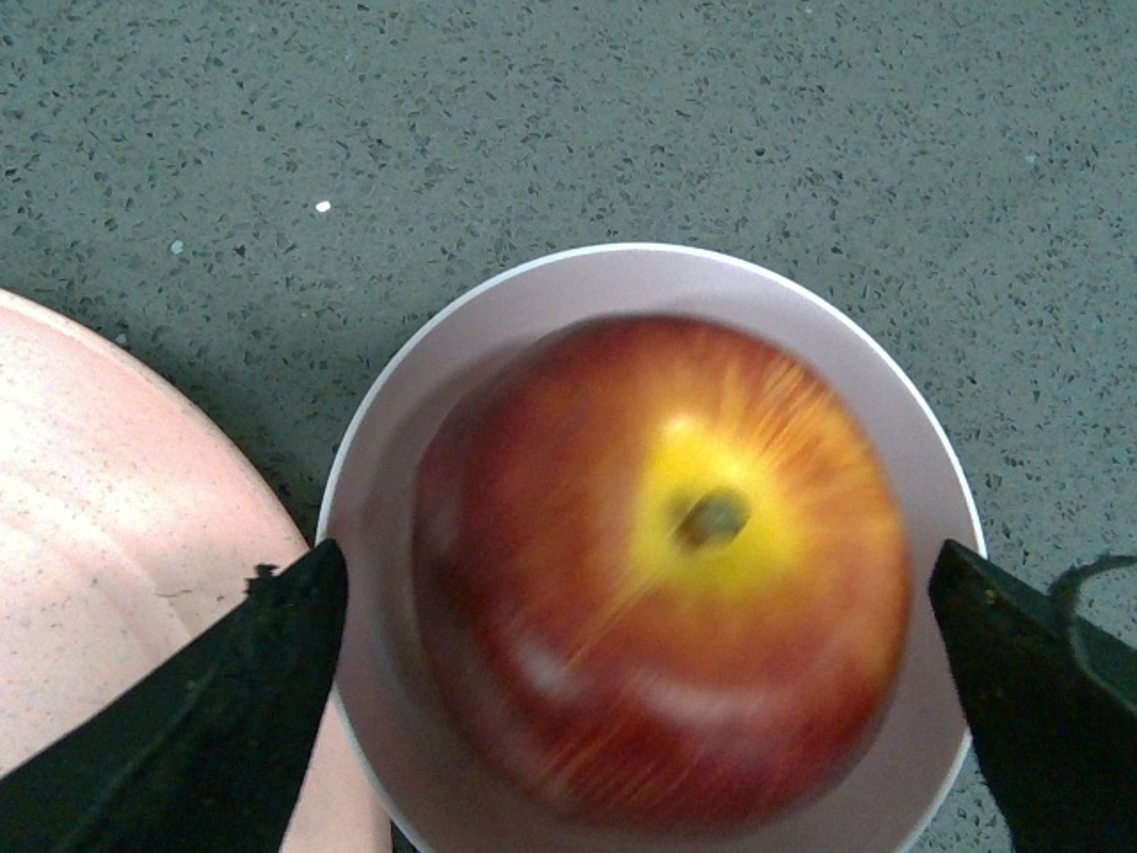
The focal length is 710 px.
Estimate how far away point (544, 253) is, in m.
0.184
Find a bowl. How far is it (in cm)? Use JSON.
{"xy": [471, 821], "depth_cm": 10.8}
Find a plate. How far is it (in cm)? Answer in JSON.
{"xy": [139, 519], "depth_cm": 13.7}
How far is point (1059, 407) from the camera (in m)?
0.201
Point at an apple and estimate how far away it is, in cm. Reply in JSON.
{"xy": [661, 573], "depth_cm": 8.9}
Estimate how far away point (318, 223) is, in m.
0.174
